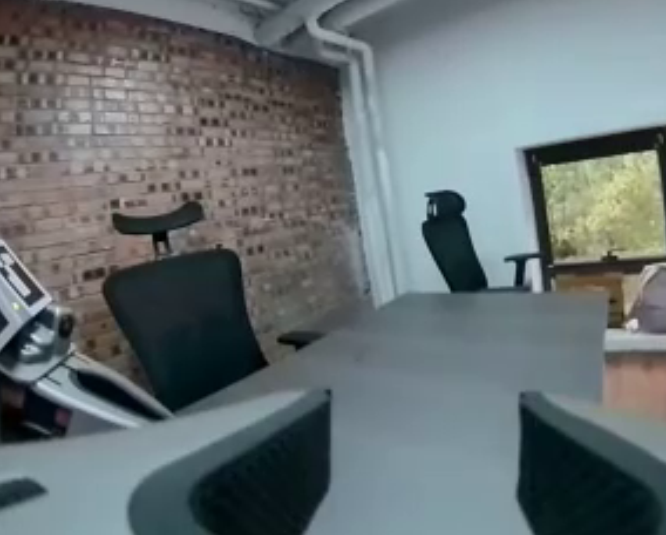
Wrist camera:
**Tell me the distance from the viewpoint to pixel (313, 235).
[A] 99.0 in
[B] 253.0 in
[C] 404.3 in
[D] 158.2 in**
[A] 99.0 in

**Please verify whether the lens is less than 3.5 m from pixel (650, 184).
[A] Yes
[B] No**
[A] Yes

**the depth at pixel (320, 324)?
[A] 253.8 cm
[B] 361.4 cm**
[A] 253.8 cm

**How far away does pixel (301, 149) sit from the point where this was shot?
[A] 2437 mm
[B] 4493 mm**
[A] 2437 mm

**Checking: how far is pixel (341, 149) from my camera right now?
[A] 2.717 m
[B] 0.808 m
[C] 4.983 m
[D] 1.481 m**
[A] 2.717 m

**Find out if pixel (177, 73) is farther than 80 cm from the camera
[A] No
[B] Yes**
[B] Yes

